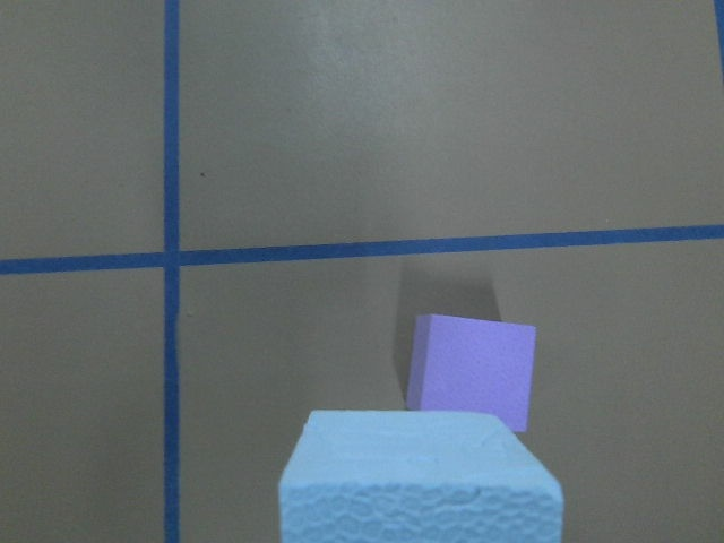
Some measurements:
Input: camera to the spot at pixel (432, 324) distance pls
[inches]
Output: 11.6
Input: camera to the spot at pixel (531, 342) distance pls
[inches]
Output: 11.7
Input: camera to the spot at pixel (80, 482) distance pls
[inches]
Output: 13.2
Input: camera to the spot at pixel (643, 256) distance pls
[inches]
Output: 14.4
Input: camera to the spot at pixel (515, 264) distance pls
[inches]
Output: 14.2
